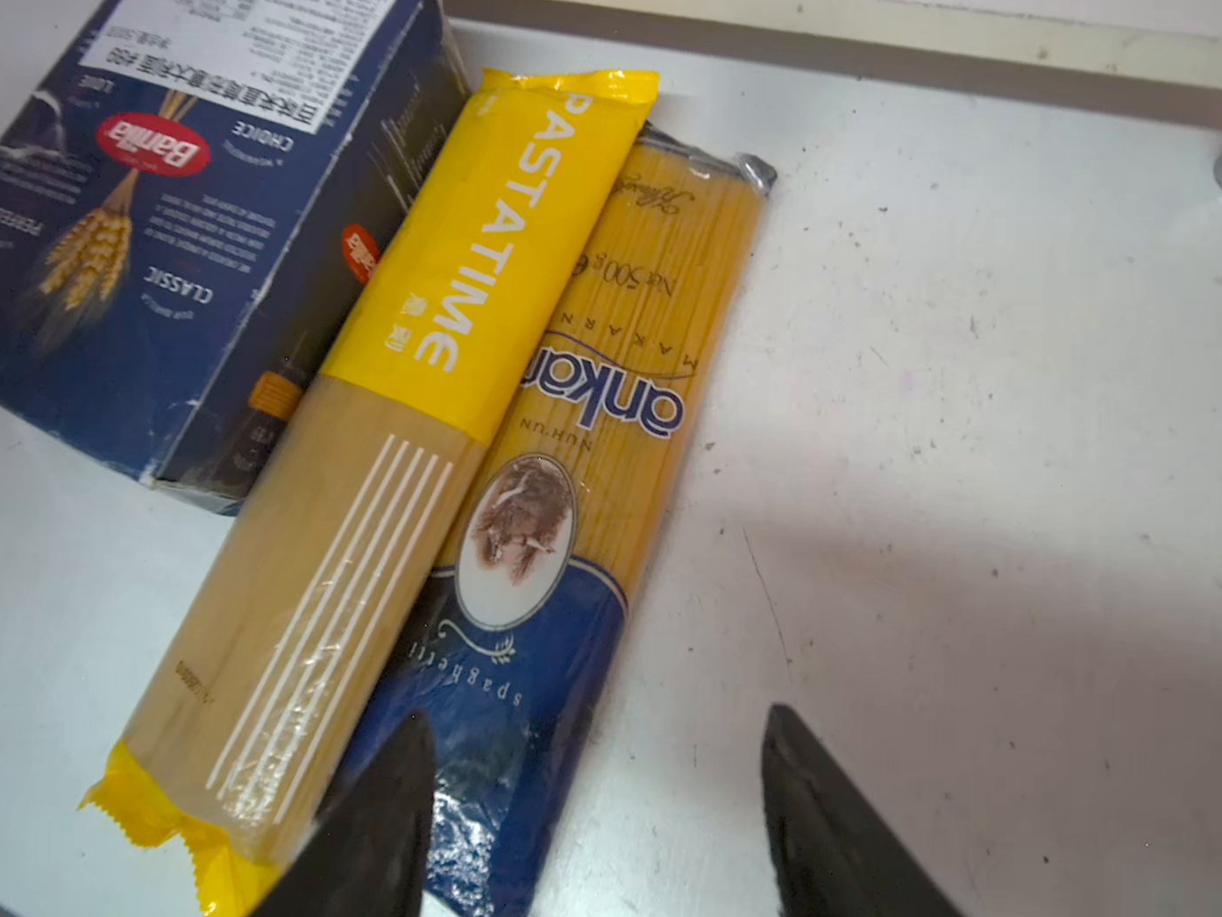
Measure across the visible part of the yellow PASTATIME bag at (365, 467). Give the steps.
Actual size ≈ 7.1 cm
Edges: (289, 426), (456, 516)
Size in the image = √((456 - 289)² + (516 - 426)²) = 190 px
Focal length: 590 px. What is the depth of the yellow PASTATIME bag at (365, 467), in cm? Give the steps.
Distance from the camera = focal length · actual size / size in the image = 590 · 7.1 / 190 = 22.0 cm
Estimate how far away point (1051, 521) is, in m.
0.21
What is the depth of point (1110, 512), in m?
0.21
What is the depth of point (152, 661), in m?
0.23
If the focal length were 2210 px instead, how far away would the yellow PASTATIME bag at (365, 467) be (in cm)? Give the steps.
Distance from the camera = focal length · actual size / size in the image = 2210 · 7.1 / 190 = 82.6 cm
